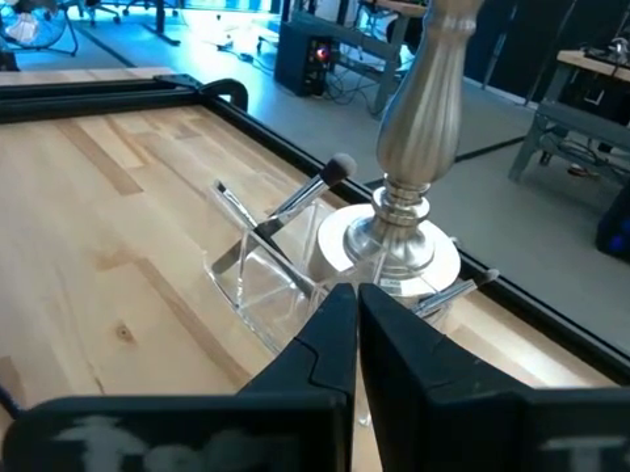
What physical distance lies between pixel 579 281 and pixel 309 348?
229.0 cm

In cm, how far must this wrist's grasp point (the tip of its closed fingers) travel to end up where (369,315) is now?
2.2

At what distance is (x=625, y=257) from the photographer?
219.4 centimetres

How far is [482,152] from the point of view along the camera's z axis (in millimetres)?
3141

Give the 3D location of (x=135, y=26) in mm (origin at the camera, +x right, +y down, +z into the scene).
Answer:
(-1718, -2012, 4077)

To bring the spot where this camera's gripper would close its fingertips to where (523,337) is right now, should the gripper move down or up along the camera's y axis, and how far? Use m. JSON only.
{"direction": "down", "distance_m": 0.069}

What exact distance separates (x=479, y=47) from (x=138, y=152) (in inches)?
188.13

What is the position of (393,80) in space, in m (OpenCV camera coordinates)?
(0.592, -1.172, 3.184)

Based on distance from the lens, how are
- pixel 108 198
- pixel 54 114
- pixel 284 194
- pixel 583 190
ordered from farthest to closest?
1. pixel 583 190
2. pixel 54 114
3. pixel 284 194
4. pixel 108 198

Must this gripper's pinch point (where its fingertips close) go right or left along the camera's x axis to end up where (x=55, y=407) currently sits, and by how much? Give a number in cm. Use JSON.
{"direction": "left", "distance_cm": 3.4}

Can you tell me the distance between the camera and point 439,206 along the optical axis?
2311mm

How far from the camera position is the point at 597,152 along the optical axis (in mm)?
2714

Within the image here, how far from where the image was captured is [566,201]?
2675 millimetres

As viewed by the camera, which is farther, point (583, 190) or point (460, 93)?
point (583, 190)

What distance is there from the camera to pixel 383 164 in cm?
31.2

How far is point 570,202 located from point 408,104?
9.361ft

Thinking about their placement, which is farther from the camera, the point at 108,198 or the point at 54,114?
the point at 54,114

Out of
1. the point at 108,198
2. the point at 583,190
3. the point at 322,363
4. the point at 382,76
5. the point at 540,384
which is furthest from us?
the point at 382,76

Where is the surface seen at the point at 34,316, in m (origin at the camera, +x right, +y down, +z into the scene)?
(-0.190, 0.055, 0.291)

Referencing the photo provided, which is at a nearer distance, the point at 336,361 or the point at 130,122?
the point at 336,361

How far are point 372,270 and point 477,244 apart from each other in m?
1.883

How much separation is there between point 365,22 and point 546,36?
73.05 inches

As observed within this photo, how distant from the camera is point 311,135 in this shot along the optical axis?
2728 mm

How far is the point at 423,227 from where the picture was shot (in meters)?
0.382

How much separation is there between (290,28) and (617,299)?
281.7 centimetres

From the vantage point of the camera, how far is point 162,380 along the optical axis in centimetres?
27.0

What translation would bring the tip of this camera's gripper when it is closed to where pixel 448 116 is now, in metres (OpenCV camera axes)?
(0.079, -0.100, 0.179)
